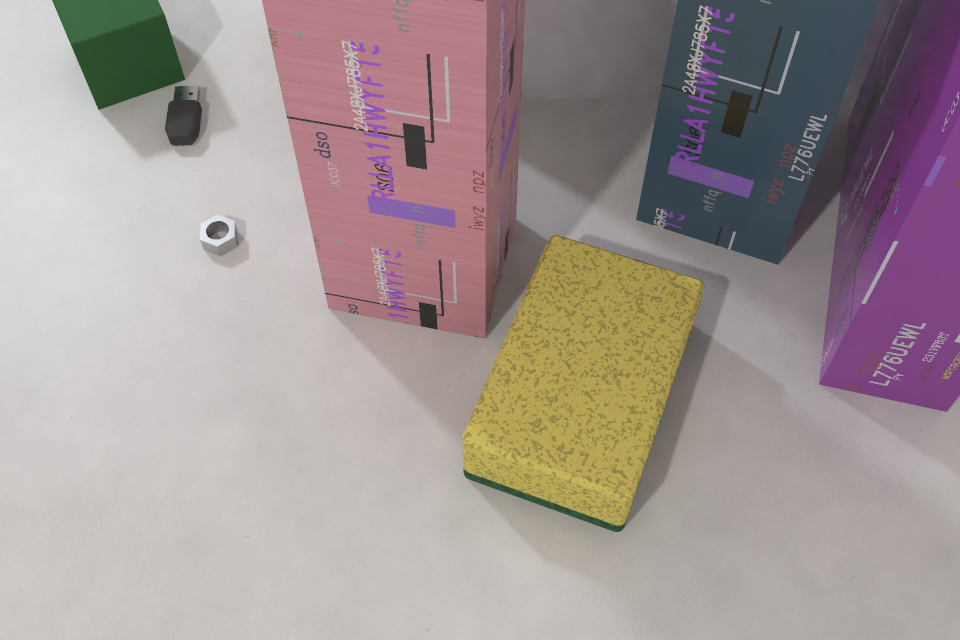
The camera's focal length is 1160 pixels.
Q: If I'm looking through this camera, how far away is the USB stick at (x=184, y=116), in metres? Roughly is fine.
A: 0.58 m
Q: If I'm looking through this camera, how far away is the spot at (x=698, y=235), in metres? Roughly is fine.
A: 0.55 m
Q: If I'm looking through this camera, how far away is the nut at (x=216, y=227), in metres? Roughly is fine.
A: 0.55 m
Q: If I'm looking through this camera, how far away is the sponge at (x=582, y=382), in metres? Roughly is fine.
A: 0.47 m
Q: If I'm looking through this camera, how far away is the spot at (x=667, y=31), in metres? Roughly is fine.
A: 0.56 m
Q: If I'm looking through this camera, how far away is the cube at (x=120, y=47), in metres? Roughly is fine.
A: 0.57 m
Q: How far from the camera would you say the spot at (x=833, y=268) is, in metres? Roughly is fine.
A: 0.54 m
